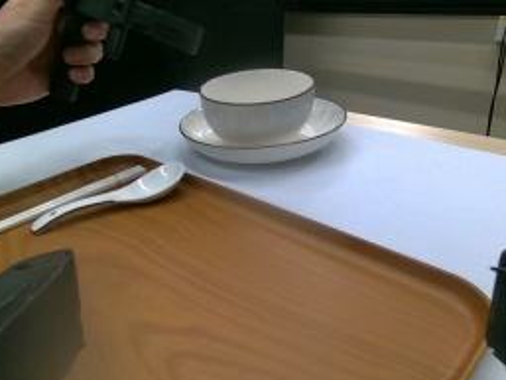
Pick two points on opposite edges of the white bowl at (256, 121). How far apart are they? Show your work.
True span ≈ 10.3 cm
Opposite edges: (201, 106), (312, 106)
Span in pixels = 312 − 201 = 111 px
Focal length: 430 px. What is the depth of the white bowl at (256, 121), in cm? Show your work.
Depth = focal length × true span / span in pixels = 430 × 10.3 / 111 = 39.9 cm
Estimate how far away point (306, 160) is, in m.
0.433
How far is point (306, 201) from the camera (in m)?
0.363
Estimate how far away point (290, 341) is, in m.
0.229
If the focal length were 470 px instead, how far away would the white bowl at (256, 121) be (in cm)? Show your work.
Depth = focal length × true span / span in pixels = 470 × 10.3 / 111 = 43.6 cm
